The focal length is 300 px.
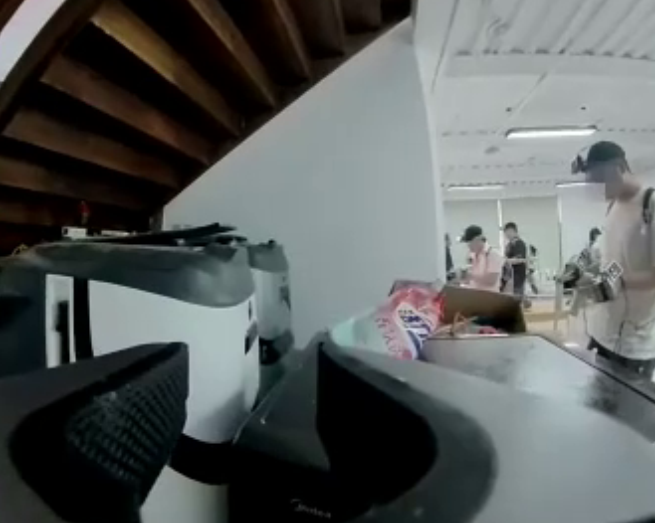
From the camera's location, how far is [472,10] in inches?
66.11

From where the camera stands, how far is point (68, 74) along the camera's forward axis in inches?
26.49

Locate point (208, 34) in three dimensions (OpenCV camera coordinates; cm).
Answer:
(-44.6, -91.1, 92.2)

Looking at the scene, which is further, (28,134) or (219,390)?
(28,134)

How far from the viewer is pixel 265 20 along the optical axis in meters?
1.079

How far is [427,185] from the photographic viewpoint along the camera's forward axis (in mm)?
1756

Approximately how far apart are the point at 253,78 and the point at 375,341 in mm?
1379

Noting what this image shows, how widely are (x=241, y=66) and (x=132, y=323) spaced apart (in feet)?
4.158

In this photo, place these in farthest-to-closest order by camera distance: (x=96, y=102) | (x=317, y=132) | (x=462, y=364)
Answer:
(x=317, y=132) → (x=96, y=102) → (x=462, y=364)

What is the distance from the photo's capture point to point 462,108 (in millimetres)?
3175

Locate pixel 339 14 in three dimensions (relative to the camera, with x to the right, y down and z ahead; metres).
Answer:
(0.134, -1.288, 1.293)

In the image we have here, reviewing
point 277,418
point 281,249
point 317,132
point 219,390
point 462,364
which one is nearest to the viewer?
point 277,418

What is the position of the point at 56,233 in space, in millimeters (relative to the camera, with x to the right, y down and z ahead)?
(-1573, -92, 1323)

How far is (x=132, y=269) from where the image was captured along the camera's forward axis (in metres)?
0.511

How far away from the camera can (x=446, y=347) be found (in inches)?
29.76

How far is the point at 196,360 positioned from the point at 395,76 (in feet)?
6.212

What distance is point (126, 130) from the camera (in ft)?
3.650

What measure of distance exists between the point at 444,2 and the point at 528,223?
5.015 meters

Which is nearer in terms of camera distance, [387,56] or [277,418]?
[277,418]

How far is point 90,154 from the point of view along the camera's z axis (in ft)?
3.435

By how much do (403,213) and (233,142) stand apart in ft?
3.735

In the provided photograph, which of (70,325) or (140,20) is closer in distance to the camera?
(70,325)

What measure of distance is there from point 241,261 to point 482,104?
3526 mm
